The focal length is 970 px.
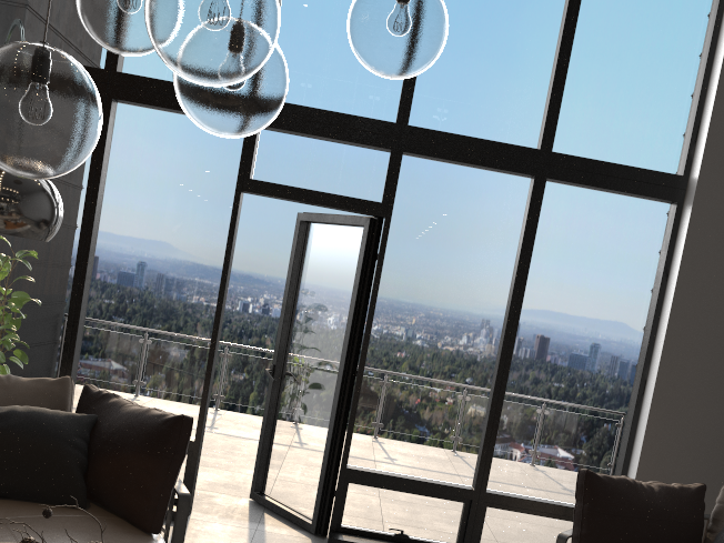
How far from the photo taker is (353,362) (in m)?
5.86

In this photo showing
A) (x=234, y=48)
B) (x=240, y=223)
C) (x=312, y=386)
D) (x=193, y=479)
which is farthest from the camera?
(x=240, y=223)

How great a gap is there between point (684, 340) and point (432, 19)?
3883mm

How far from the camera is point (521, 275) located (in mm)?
5787

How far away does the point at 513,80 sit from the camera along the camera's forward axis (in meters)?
5.92

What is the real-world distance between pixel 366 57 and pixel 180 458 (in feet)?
7.15

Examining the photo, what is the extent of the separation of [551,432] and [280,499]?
5.95 feet

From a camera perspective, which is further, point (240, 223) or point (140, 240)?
point (240, 223)

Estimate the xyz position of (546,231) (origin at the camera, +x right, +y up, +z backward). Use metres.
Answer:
(1.11, 0.23, -5.90)

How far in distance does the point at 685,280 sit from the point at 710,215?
39 cm

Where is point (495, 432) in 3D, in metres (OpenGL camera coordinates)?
(0.80, -0.97, -5.77)

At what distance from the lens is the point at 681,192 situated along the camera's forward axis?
581 centimetres

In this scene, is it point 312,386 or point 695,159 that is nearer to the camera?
point 695,159

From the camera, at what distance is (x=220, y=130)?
6.74 feet

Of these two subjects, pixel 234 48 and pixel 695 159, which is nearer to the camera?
pixel 234 48

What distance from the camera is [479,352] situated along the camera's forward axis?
5.88 m

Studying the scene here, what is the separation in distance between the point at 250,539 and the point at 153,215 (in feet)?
6.56

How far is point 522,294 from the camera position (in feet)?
19.0

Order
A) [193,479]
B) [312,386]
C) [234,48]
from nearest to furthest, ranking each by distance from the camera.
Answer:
[234,48], [193,479], [312,386]

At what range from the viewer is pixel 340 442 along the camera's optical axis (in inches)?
230

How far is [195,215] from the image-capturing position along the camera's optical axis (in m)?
5.89

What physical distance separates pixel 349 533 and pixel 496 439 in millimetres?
1072

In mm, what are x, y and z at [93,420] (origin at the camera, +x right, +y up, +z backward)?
(-1165, -645, -4176)
